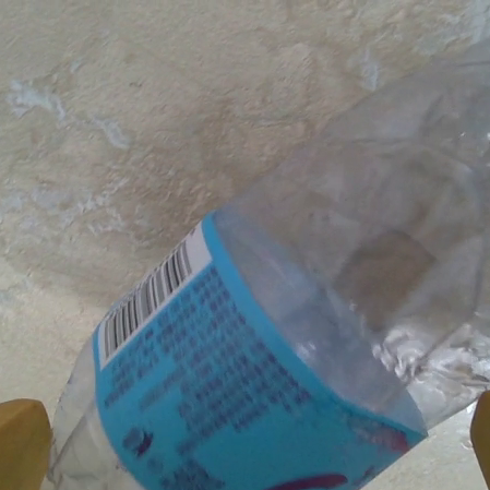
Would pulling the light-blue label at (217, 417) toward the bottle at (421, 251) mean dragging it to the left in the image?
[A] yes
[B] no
B
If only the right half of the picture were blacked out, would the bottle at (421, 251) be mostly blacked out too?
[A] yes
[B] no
A
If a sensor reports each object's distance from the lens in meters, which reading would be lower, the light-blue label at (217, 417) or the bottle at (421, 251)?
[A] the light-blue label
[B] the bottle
A
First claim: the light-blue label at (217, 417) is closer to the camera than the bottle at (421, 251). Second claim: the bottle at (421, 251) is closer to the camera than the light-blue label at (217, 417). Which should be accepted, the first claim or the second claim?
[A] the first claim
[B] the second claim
A
